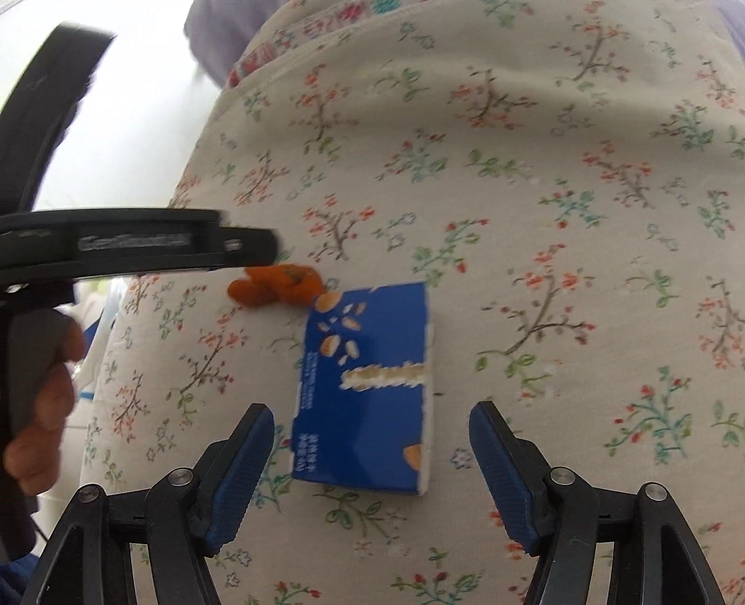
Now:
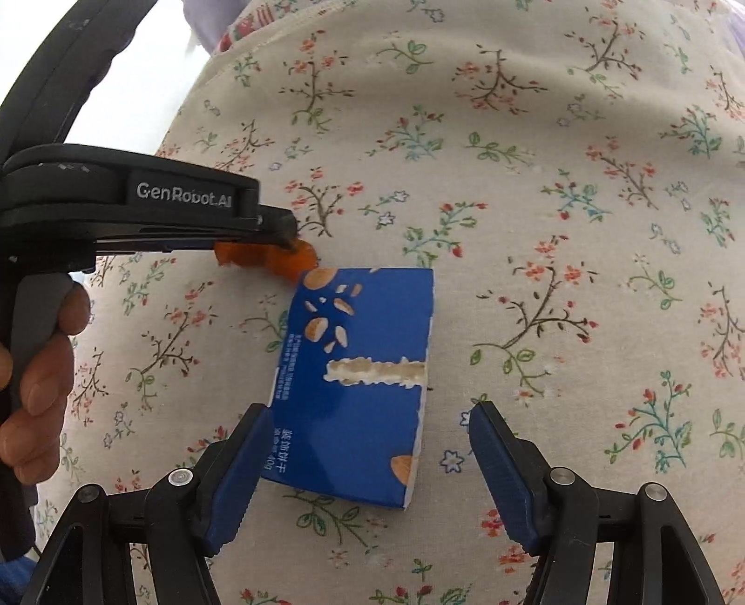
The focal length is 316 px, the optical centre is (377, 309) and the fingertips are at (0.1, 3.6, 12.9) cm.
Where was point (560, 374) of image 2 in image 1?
[559, 375]
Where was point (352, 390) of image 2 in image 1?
[364, 394]
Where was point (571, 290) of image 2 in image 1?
[569, 296]
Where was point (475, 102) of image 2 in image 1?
[472, 121]
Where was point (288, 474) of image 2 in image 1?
[316, 473]
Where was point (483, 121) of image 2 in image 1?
[482, 138]
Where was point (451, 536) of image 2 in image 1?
[463, 526]
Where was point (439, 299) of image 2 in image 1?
[445, 312]
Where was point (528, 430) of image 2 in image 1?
[530, 428]
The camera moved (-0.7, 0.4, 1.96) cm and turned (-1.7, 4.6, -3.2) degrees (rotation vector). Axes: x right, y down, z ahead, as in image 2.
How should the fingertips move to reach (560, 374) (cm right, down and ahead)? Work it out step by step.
In image 1: (559, 375)
Lens distortion: noticeable, but triangulation still works here
Without the rotation = (559, 375) rotated by (1.7, -4.6, 3.2) degrees = (522, 372)
Shift in x = 522 - 560 = -38 px
Pixels from centre = 522 - 377 = 145 px
Depth = (focal length · move right - pixels from centre · move ahead) / shift = (316 · (-0.7) - 145 · 1.96) / (-38) = (-221.2 - 284.2) / (-38) = -505.4 / (-38) = 13.3 cm
Right of the camera ≈ 8.9 cm
Down from the camera ≈ 3.2 cm
From the fingertips = (right, down, depth) - fingertips = (8.9, 3.2, 13.3) - (0.1, 3.6, 12.9) = (8.8, -0.4, 0.4) cm
Between the fingers? no
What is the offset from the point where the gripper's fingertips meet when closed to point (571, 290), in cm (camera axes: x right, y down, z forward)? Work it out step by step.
In image 1: (569, 296)
Lens distortion: noticeable, but triangulation still works here
Without the rotation = (569, 296) rotated by (1.7, -4.6, 3.2) degrees = (537, 297)
Shift in x = 537 - 571 = -34 px
Pixels from centre = 537 - 377 = 160 px
Depth = (focal length · move right - pixels from centre · move ahead) / shift = (316 · (-0.7) - 160 · 1.96) / (-34) = (-221.2 - 313.6) / (-34) = -534.8 / (-34) = 15.7 cm
Right of the camera ≈ 11.2 cm
Down from the camera ≈ -1.1 cm
From the fingertips = (right, down, depth) - fingertips = (11.2, -1.1, 15.7) - (0.1, 3.6, 12.9) = (11.1, -4.7, 2.8) cm
Between the fingers? no
